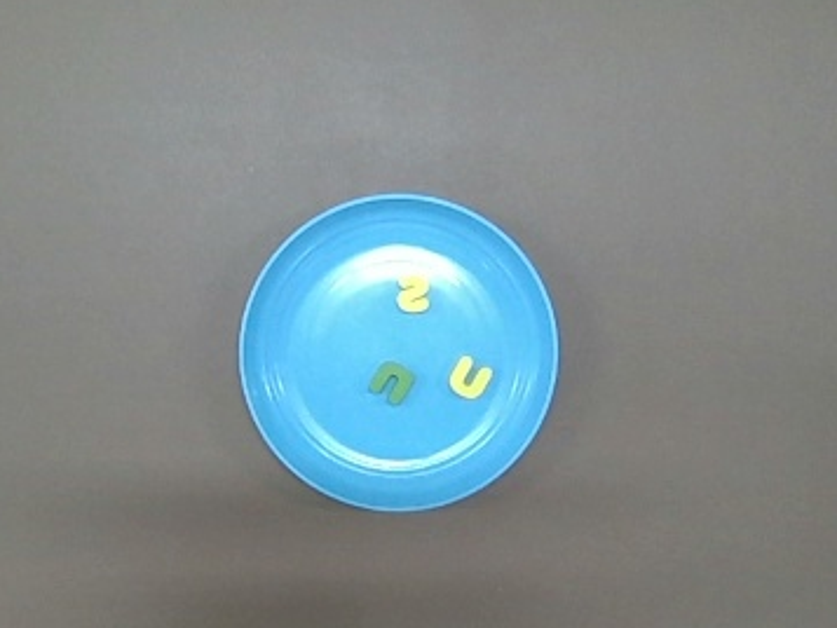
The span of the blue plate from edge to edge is 19.7 cm.
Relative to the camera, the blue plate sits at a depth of 58.2 cm.
